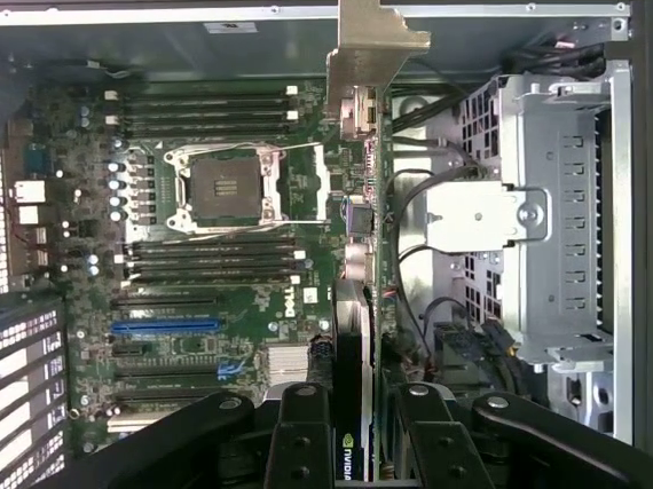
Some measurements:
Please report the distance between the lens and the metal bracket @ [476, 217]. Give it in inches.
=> Its depth is about 12.2 inches.
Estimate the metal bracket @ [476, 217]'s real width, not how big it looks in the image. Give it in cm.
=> The metal bracket @ [476, 217]: about 4.8 centimetres.
